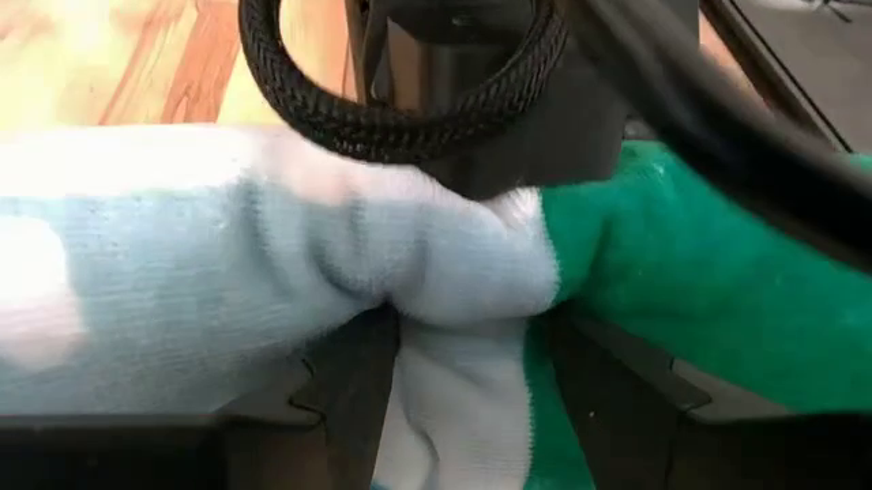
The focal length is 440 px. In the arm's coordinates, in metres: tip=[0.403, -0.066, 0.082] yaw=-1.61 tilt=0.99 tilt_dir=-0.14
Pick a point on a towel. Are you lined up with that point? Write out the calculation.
Towel: at (457, 306)
Where the gripper would land if lowered straight down: (481, 322)
Gap right in the picture ≈ -0.010 m
Gap up in the picture ≈ -0.005 m, after correcting for the viewing angle (in raw pixels, the point is above the landing spot)
Picture right, in the arm's axes = (cos(yaw), sin(yaw)) = (cos(-1.61), sin(-1.61)) = (-0.039, -0.999)
Picture up, in the arm's axes = (-sin(yaw), cos(yaw)) = (0.999, -0.039)
Move = gap right * picture right + gap up * picture up = -0.010 * (-0.039, -0.999) + (-0.005) * (0.999, -0.039) = (-0.005, 0.010) m
Goal = tip + move = (0.403, -0.066) + (-0.005, 0.010) = (0.398, -0.056) m
Length of the move = sqrt((-0.005)^2 + 0.010^2) = 0.011 m
Lined up (within 0.02 m)? 0.011 < 0.02, so yes
